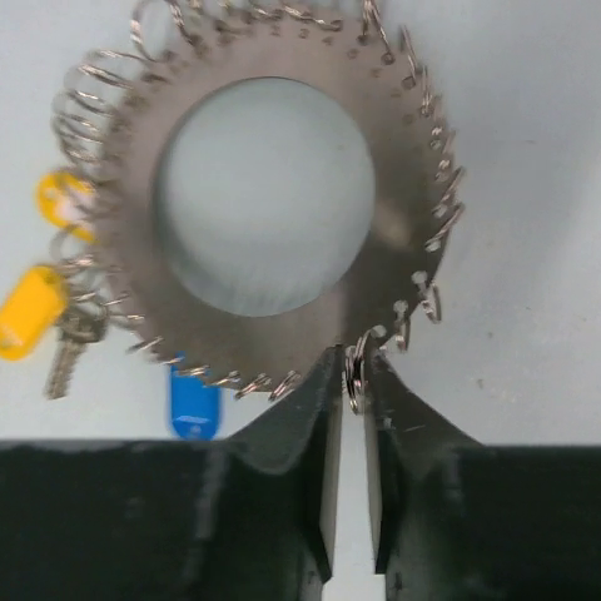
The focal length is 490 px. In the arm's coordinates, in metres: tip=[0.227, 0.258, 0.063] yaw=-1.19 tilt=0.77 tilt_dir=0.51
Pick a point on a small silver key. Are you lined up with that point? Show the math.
Small silver key: at (82, 328)
Spot straight below the gripper: (366, 335)
Gap right in the image ≈ -0.123 m
Gap up in the image ≈ 0.000 m
Image right, in the arm's axes = (cos(yaw), sin(yaw)) = (cos(-1.19), sin(-1.19)) = (0.372, -0.928)
Image up, in the arm's axes = (-sin(yaw), cos(yaw)) = (0.928, 0.372)
Move = gap right · image right + gap up · image up = -0.123 · (0.372, -0.928) + 0.000 · (0.928, 0.372) = (-0.046, 0.114) m
Target = tip + move = (0.227, 0.258) + (-0.046, 0.114) = (0.181, 0.372) m
Length of the move = √((-0.046)² + 0.114²) = 0.123 m
Lined up (within 0.02 m)? 0.123 ≥ 0.02, so no
